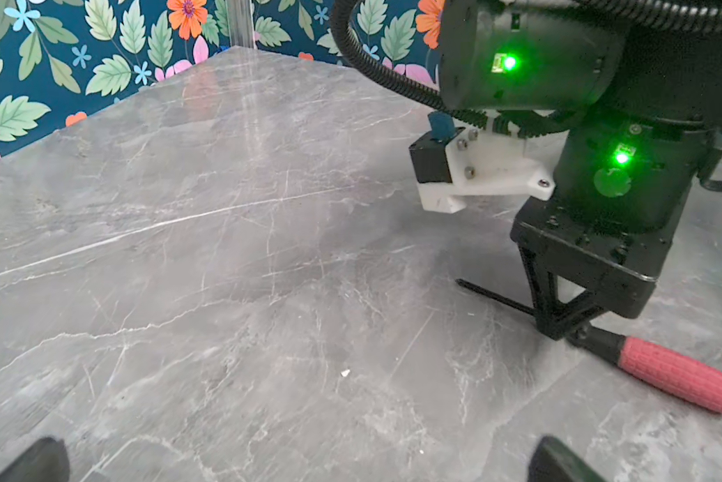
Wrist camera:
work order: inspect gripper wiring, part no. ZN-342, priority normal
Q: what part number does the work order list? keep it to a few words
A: ZN-342
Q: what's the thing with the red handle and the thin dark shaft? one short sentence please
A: it looks like a screwdriver.
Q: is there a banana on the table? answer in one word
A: no
Q: How distant is the screwdriver located at (676,374) from the gripper fingertips? Roughly is fine.
A: approximately 0.28 meters
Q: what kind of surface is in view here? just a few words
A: a grey marble-look surface
